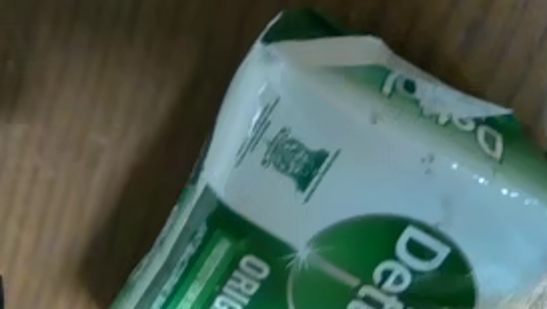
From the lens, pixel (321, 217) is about 94 mm away.
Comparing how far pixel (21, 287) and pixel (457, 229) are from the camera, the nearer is pixel (457, 229).
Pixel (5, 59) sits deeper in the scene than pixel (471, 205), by 37 mm.
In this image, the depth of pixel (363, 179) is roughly 91 mm.
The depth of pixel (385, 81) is 94 mm.
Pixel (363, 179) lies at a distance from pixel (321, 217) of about 9 mm.
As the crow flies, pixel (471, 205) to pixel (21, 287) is 107 mm.
